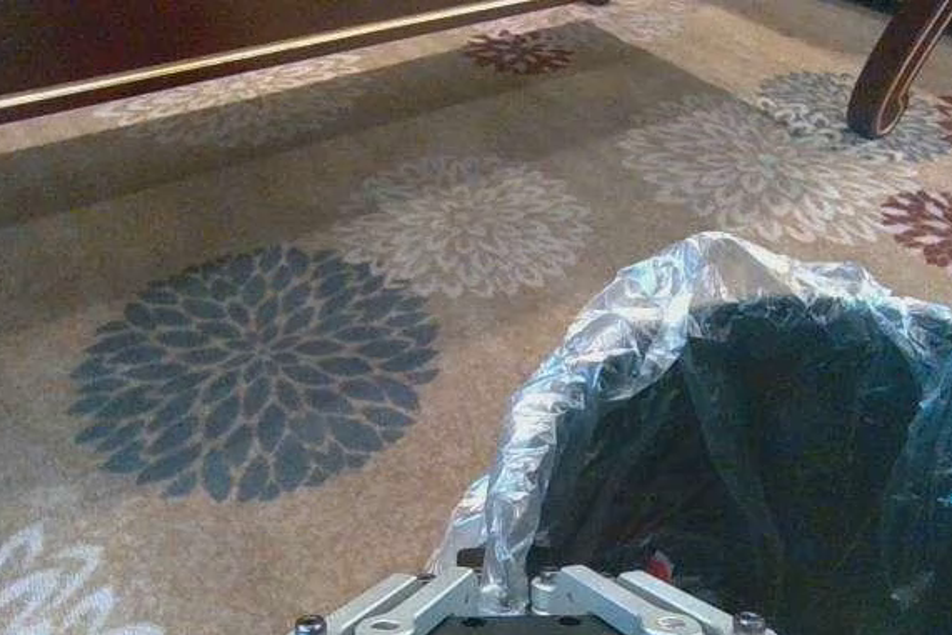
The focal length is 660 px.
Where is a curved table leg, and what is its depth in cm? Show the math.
Pixel: (876, 107)
Edge pixels: (876, 48), (918, 71)
Apparent size = √((918 - 876)² + (71 - 48)²) = 48 px
Physical size ≈ 7.6 cm
Depth = focal length · physical size / apparent size = 660 · 7.6 / 48 = 104.5 cm
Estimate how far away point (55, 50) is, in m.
0.388
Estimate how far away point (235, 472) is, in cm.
60.3
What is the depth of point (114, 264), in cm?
79.8
